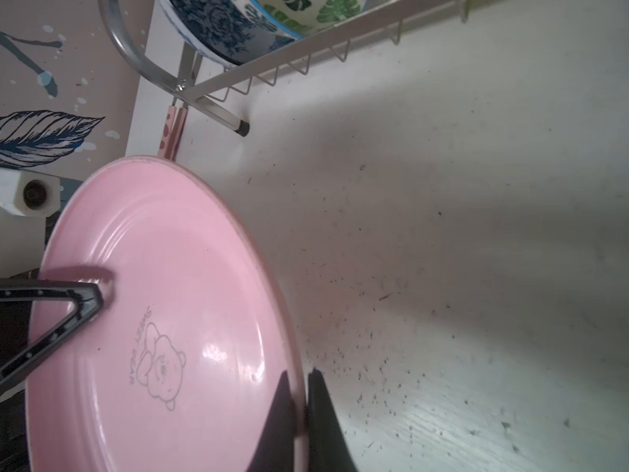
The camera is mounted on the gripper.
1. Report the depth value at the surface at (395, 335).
The camera is separated from the surface at (395, 335) by 7.2 inches.
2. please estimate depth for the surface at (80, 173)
In this image, the depth of the surface at (80, 173) is roughly 21.5 inches.
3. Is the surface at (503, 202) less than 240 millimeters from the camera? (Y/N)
Y
